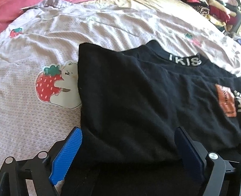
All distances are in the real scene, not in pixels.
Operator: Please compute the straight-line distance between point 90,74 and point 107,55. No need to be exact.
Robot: 0.04 m.
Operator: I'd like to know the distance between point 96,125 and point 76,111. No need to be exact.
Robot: 0.04 m.
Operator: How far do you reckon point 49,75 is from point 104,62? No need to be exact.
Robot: 0.10 m.
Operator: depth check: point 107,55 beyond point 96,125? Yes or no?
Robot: Yes.
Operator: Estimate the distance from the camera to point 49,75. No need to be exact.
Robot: 0.19 m.
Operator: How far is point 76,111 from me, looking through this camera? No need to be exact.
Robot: 0.16 m.
